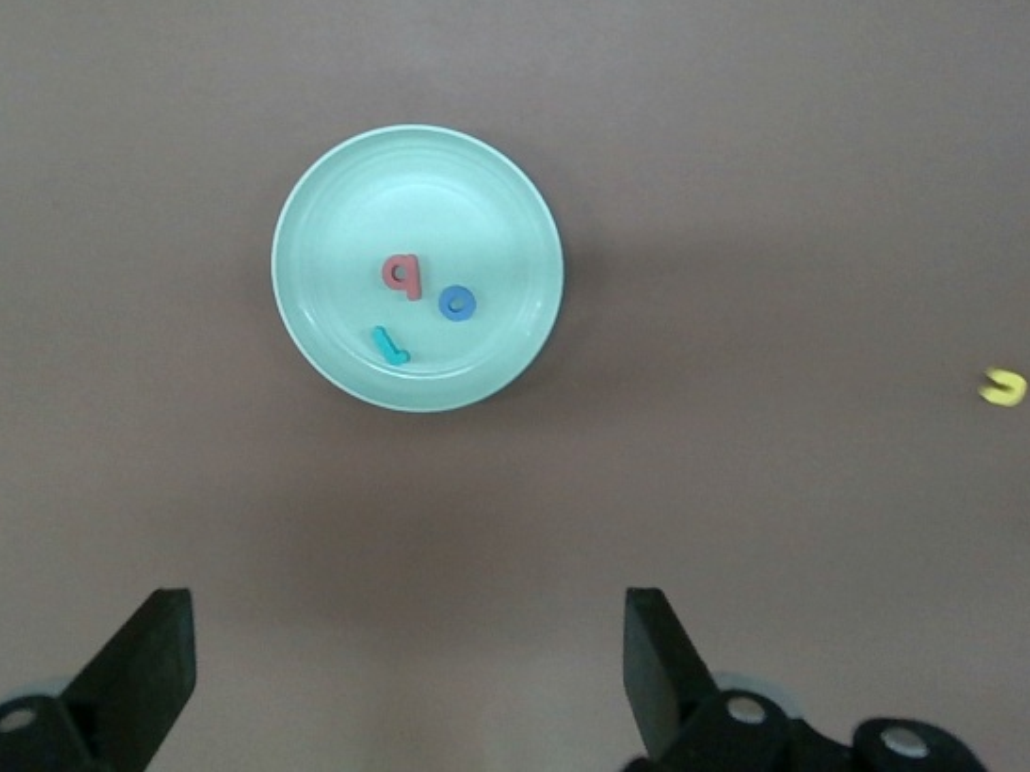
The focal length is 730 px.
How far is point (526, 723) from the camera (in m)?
0.617
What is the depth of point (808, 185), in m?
0.490
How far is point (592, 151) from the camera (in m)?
0.490
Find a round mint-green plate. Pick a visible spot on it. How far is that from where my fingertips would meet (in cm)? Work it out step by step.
Where the fingertips would meet: pixel (411, 604), depth ≈ 16.4 cm
Round mint-green plate: pixel (428, 193), depth ≈ 49.9 cm
Ahead = object depth - fingertip depth = 49.9 - 16.4 = 33.5 cm
Right of the fingertips ≈ -1.0 cm
Down from the fingertips ≈ -15.5 cm
Total distance = sqrt(ahead^2 + right^2 + down^2) = sqrt(33.5^2 + (-1.0)^2 + (-15.5)^2) = 36.9 cm
